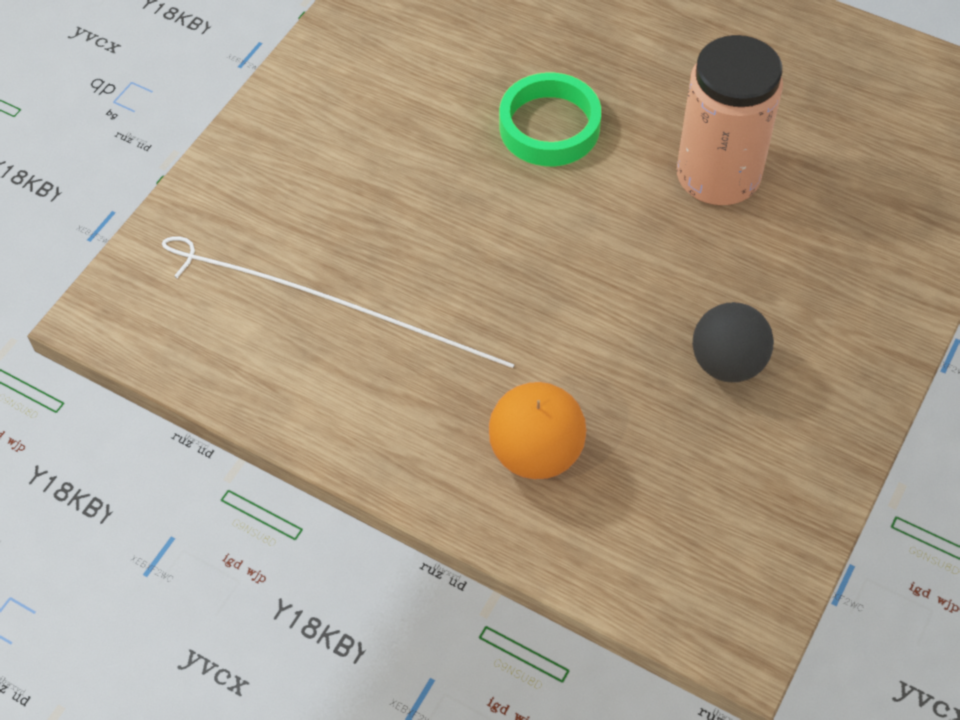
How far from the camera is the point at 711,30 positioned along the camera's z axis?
1450 mm

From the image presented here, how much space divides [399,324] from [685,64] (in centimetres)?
40.4

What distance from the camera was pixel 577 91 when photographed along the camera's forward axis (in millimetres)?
1384

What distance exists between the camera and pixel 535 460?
1141mm

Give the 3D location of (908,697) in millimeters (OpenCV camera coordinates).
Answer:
(525, 414, 1797)

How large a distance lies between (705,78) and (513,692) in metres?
0.884

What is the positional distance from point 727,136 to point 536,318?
22.5 centimetres

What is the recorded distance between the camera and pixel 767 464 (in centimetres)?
119.4

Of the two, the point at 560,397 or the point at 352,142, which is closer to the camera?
the point at 560,397

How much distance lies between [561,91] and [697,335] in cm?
32.0

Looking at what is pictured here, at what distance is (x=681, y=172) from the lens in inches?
52.36

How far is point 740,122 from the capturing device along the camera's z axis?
1.232m

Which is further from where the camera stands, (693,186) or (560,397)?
(693,186)

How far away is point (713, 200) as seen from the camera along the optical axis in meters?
1.323

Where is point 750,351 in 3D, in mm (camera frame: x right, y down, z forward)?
(219, -7, 1186)

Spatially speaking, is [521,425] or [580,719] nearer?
[521,425]

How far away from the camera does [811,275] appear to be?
50.88 inches
